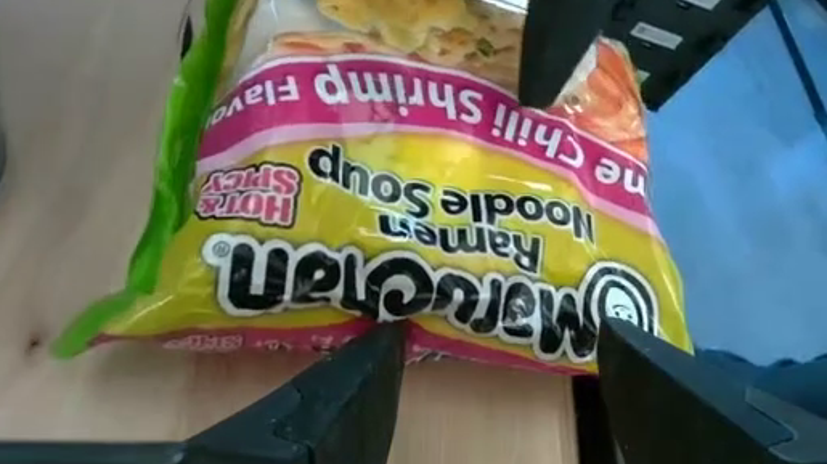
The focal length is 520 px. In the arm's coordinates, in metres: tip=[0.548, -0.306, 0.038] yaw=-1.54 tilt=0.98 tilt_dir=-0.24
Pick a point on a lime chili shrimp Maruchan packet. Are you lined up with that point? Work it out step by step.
Lime chili shrimp Maruchan packet: at (415, 225)
Going straight down, the gripper lands at: (491, 341)
Offset right in the picture ≈ -0.020 m
Offset up in the picture ≈ 0.020 m
Picture right, in the arm's axes = (cos(yaw), sin(yaw)) = (cos(-1.54), sin(-1.54)) = (0.031, -1.000)
Picture up, in the arm's axes = (-sin(yaw), cos(yaw)) = (1.000, 0.031)
Move = offset right · picture right + offset up · picture up = -0.020 · (0.031, -1.000) + 0.020 · (1.000, 0.031) = (0.019, 0.021) m
Target = tip + move = (0.548, -0.306) + (0.019, 0.021) = (0.567, -0.285) m
Distance to move = √(0.019² + 0.021²) = 0.028 m
Lined up (within 0.02 m)? 0.028 ≥ 0.02, so no
